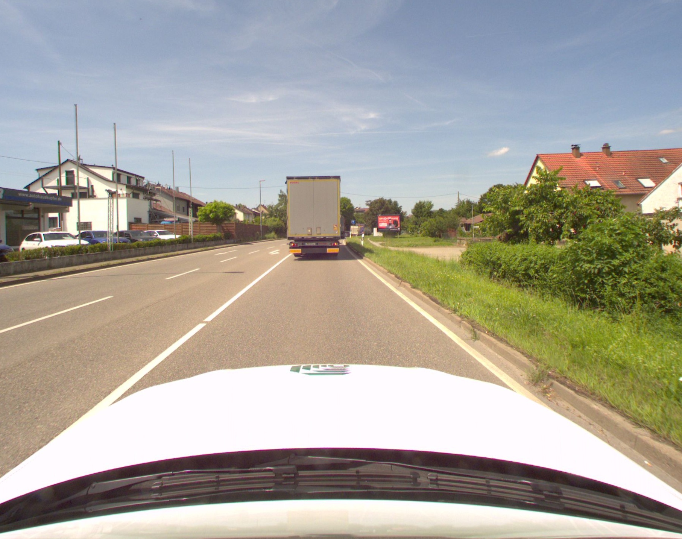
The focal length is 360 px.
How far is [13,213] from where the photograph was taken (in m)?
24.8

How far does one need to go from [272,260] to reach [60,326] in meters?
12.0

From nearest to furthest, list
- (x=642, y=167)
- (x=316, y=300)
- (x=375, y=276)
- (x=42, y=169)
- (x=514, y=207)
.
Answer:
(x=316, y=300), (x=375, y=276), (x=514, y=207), (x=642, y=167), (x=42, y=169)

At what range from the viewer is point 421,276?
9.73m

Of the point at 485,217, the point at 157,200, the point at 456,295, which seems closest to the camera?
the point at 456,295

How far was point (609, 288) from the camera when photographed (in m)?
7.30

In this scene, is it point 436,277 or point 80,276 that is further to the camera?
point 80,276

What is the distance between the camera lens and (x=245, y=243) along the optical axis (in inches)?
1452

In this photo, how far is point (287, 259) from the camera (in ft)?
59.8

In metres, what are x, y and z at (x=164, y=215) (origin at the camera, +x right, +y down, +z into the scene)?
(-24.86, -7.46, 48.93)

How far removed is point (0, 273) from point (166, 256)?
9.06 m

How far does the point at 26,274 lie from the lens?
39.7 feet

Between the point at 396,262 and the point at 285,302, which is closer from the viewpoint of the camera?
the point at 285,302

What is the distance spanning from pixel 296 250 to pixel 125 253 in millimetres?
9364

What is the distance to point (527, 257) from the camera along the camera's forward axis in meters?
10.2

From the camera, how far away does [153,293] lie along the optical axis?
28.1ft

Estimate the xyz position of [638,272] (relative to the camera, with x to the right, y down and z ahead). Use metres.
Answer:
(5.37, 0.01, 7.12)

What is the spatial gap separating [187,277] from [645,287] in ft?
37.4

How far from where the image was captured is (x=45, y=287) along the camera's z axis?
9.82 meters

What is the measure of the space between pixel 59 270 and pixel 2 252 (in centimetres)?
236

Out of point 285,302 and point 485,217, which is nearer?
point 285,302

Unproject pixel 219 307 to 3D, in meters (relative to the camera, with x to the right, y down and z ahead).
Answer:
(-2.41, 0.72, 7.12)

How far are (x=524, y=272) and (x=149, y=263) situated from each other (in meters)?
15.7
